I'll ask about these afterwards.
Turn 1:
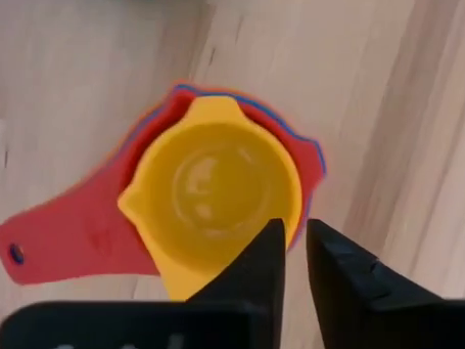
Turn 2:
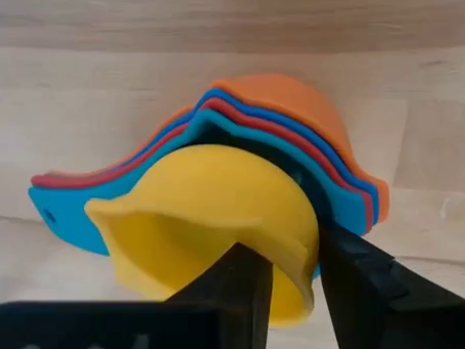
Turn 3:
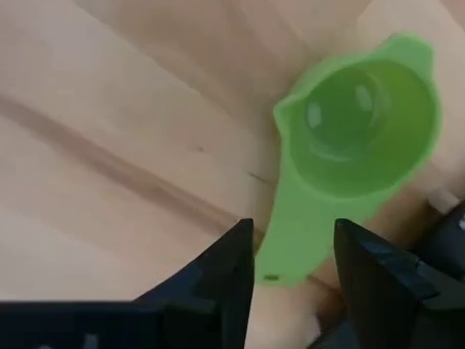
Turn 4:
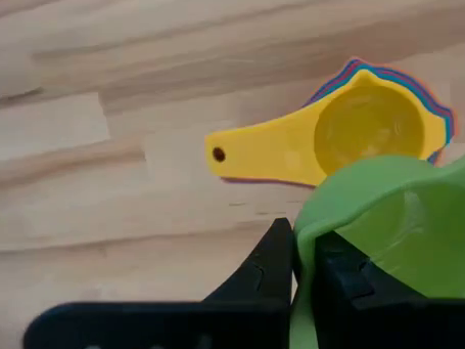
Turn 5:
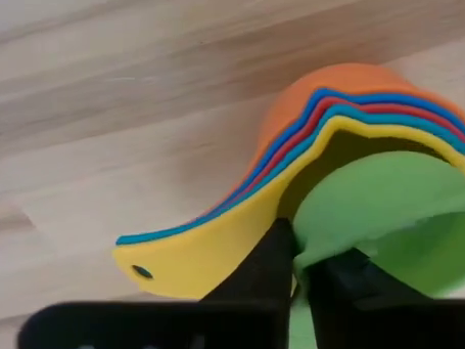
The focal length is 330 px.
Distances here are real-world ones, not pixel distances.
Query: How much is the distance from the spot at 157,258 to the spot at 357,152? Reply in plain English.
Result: 7.7 centimeters
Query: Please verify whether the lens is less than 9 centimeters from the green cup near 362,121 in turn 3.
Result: No
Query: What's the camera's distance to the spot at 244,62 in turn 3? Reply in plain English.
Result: Roughly 13.6 centimeters from the viewpoint.
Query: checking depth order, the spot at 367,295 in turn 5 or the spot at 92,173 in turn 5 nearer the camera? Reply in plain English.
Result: That would be the spot at 367,295 in turn 5.
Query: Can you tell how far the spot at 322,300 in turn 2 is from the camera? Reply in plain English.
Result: 21.7 centimeters, roughly.
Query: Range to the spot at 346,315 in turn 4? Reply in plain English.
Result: Approximately 6.2 centimeters.
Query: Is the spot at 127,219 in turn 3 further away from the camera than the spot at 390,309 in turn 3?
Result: Yes
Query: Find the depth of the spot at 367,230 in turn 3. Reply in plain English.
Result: It's roughly 9.2 centimeters from the lens.
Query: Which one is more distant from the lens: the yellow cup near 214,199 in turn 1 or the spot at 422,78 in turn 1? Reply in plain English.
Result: That would be the spot at 422,78 in turn 1.
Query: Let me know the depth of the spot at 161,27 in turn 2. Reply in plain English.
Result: That's 14.9 centimeters.
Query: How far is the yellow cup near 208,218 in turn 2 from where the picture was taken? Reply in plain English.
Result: About 8.7 centimeters from the camera.
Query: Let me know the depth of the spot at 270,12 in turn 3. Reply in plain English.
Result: I'd say 12.8 centimeters.
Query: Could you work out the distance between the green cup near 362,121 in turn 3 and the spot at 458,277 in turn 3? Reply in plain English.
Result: I get 9.6 centimeters.
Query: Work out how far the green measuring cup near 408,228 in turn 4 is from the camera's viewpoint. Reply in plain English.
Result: It's 12.3 centimeters away.
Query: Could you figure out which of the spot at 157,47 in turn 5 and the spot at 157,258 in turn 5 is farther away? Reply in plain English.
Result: It's the spot at 157,47 in turn 5.
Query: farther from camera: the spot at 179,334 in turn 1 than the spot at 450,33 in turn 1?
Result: No
